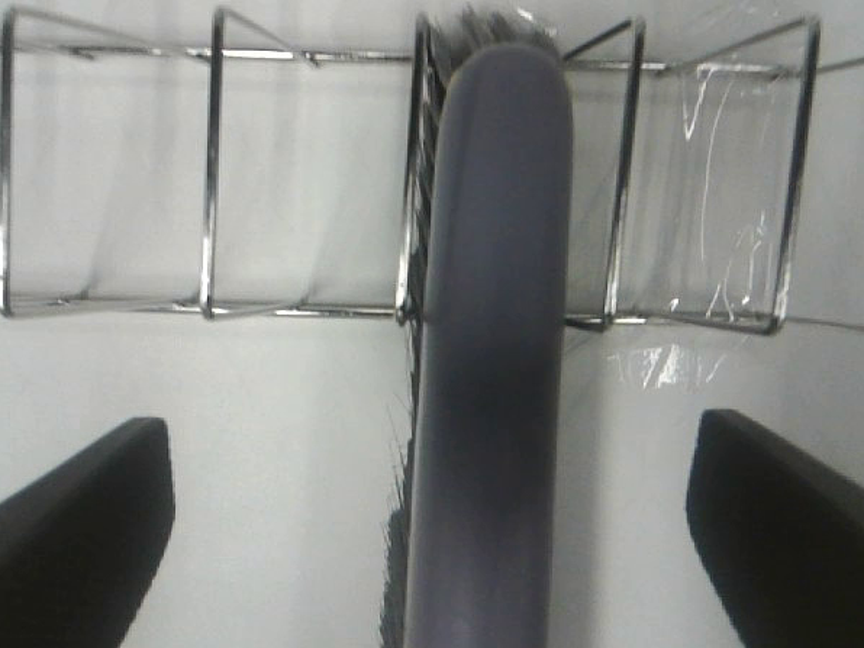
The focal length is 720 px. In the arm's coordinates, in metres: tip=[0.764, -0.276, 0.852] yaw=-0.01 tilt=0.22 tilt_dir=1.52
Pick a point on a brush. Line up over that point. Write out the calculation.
Brush: pixel (486, 318)
Where the gripper would land: (425, 423)
Offset right in the picture ≈ 0.011 m
Offset up in the picture ≈ 0.020 m
Picture right, in the arm's axes = (cos(yaw), sin(yaw)) = (cos(-0.01), sin(-0.01)) = (1.000, -0.010)
Picture up, in the arm's axes = (-sin(yaw), cos(yaw)) = (0.010, 1.000)
Move = offset right × picture right + offset up × picture up = 0.011 × (1.000, -0.010) + 0.020 × (0.010, 1.000) = (0.011, 0.020) m
Target = tip + move = (0.764, -0.276) + (0.011, 0.020) = (0.775, -0.256) m
Length of the move = √(0.011² + 0.020²) = 0.023 m
Lined up before the move (within 0.02 m)? 0.023 ≥ 0.02, so no
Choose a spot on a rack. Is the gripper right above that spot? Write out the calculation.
Rack: pixel (212, 157)
Where the gripper would land: (425, 423)
Offset right in the picture ≈ -0.070 m
Offset up in the picture ≈ 0.051 m
Picture right, in the arm's axes = (cos(yaw), sin(yaw)) = (cos(-0.01), sin(-0.01)) = (1.000, -0.010)
Picture up, in the arm's axes = (-sin(yaw), cos(yaw)) = (0.010, 1.000)
Move = offset right × picture right + offset up × picture up = -0.070 × (1.000, -0.010) + 0.051 × (0.010, 1.000) = (-0.069, 0.052) m
Target = tip + move = (0.764, -0.276) + (-0.069, 0.052) = (0.695, -0.224) m
Length of the move = √((-0.069)² + 0.052²) = 0.086 m
Lined up (within 0.02 m)? 0.086 ≥ 0.02, so no
